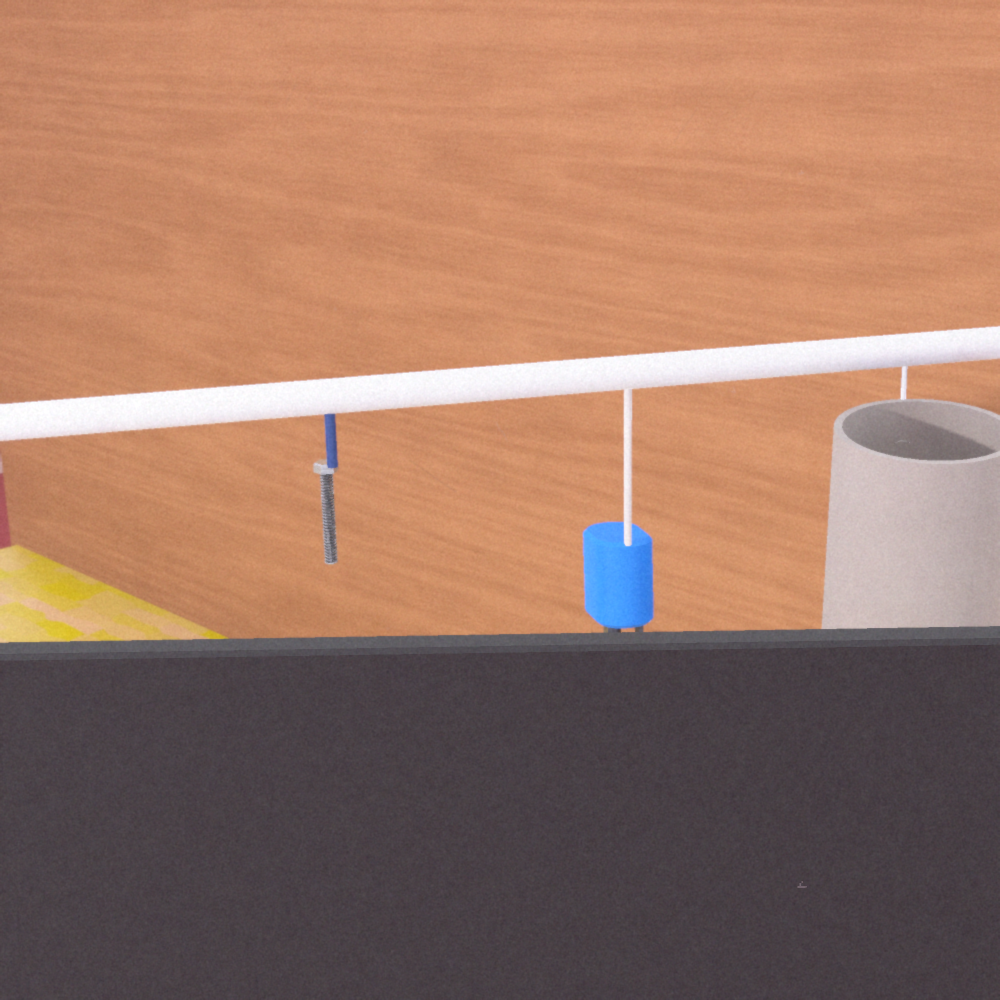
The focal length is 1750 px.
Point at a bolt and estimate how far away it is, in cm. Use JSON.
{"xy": [328, 509], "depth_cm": 63.1}
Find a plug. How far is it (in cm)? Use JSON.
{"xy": [618, 576], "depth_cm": 66.2}
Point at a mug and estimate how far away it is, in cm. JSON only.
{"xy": [913, 517], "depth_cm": 61.9}
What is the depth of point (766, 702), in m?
0.344
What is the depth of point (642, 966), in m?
0.363
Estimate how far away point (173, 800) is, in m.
0.352
